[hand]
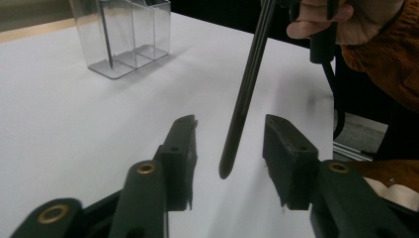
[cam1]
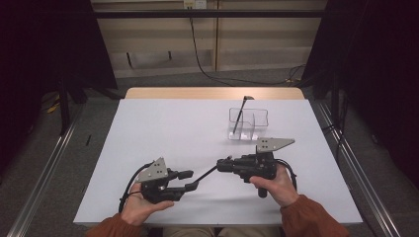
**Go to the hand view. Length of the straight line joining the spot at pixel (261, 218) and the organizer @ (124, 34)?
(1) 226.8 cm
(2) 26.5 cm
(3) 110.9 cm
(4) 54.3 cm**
2

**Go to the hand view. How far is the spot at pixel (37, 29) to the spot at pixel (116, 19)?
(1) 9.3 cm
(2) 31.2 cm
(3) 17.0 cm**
2

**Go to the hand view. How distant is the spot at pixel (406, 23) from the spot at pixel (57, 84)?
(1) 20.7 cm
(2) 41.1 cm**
2

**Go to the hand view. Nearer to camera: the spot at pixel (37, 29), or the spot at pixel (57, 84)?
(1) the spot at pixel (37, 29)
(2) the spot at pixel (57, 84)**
2

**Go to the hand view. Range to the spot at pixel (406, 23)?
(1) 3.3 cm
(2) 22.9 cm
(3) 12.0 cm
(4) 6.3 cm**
2

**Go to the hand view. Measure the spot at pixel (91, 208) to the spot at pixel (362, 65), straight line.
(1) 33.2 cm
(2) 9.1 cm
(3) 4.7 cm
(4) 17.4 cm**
1

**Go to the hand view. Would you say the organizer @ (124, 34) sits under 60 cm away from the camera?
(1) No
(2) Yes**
2

